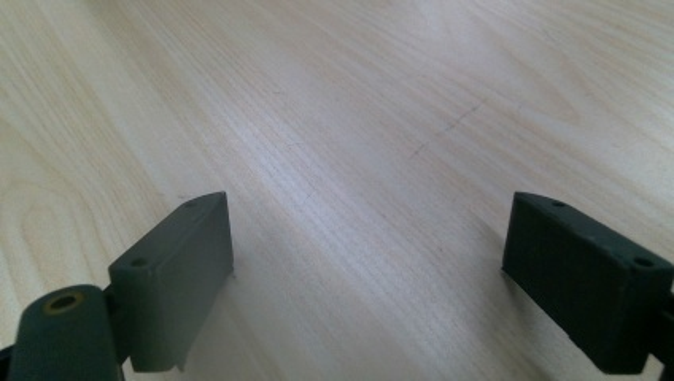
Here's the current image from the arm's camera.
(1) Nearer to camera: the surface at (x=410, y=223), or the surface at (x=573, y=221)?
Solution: the surface at (x=573, y=221)
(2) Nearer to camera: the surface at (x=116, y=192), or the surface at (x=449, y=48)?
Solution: the surface at (x=116, y=192)
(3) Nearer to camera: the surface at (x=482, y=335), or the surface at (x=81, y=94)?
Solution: the surface at (x=482, y=335)
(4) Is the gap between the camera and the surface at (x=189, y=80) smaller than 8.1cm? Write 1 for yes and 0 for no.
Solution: 0
